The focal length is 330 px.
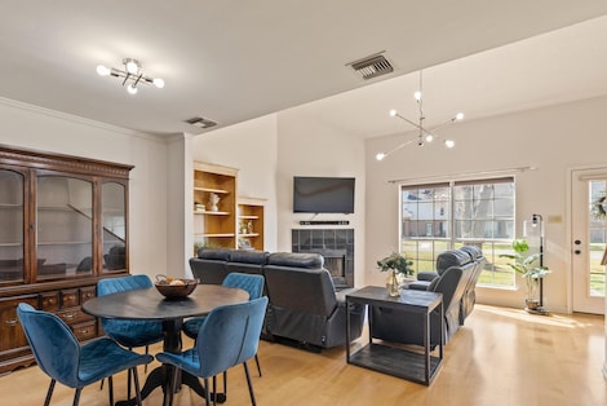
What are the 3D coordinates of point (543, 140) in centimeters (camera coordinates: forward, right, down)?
(518, 356, -91)

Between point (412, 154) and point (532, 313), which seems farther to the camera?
point (412, 154)

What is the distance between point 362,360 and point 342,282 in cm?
313

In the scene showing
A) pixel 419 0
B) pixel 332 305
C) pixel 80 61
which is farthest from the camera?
pixel 332 305

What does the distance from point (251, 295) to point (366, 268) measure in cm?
438

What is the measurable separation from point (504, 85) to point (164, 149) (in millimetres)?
4481

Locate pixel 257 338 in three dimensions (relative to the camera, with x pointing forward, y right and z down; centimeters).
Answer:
(199, -29, 85)

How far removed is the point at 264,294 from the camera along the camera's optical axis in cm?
337

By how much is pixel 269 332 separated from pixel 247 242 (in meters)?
2.06

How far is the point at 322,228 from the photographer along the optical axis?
6210mm

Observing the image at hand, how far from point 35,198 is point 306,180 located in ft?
13.2

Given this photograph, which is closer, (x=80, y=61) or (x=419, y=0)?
(x=419, y=0)

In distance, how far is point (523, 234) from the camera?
207 inches

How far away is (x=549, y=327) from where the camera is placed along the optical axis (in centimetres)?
415

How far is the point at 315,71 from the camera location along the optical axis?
2656 millimetres

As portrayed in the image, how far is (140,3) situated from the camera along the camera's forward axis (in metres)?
1.83

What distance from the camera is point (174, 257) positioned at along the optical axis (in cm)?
415

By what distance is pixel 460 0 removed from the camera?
1.88 meters

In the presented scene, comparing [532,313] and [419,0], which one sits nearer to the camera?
[419,0]

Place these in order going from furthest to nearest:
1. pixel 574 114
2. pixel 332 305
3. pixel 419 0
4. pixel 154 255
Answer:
pixel 574 114 > pixel 154 255 > pixel 332 305 > pixel 419 0

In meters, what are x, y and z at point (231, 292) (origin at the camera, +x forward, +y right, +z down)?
(2.44, -0.55, 0.69)

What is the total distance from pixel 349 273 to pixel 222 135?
3.41 meters

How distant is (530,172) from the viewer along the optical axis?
5.25 metres
